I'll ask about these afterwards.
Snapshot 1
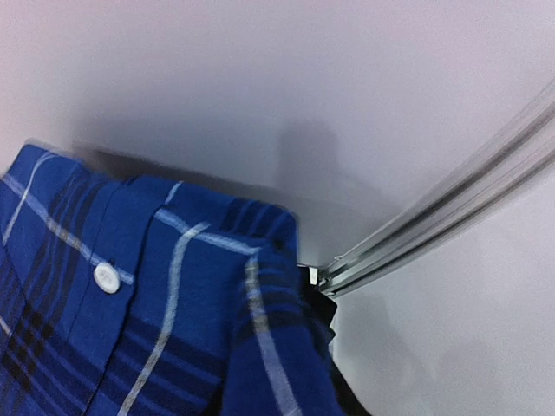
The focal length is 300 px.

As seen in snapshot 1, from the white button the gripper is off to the right.
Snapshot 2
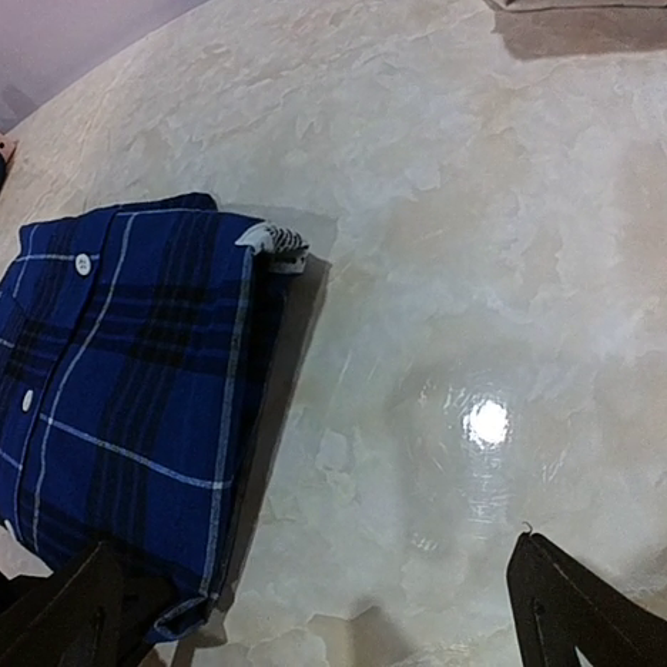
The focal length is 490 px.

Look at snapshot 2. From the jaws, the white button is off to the left as seen in the photo.
